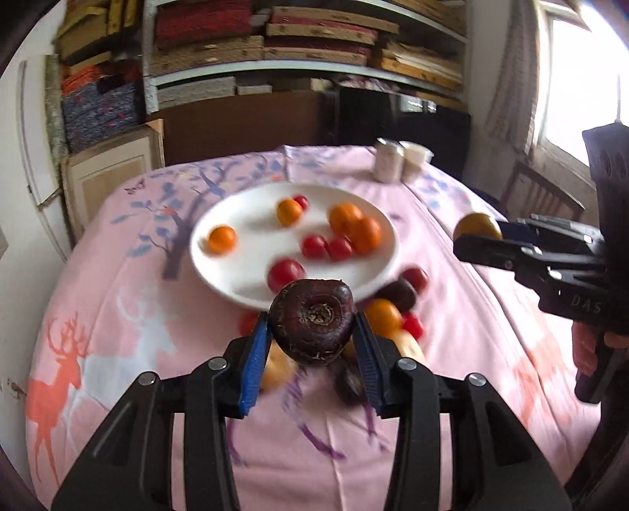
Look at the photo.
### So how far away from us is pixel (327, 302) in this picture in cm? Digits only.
11.8

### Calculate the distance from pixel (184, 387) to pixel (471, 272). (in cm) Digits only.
35.7

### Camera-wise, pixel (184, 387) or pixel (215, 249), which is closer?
pixel (184, 387)

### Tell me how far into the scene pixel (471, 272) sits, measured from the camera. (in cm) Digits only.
29.4

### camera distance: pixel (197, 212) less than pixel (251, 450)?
No.

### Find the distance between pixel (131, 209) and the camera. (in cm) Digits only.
37.8

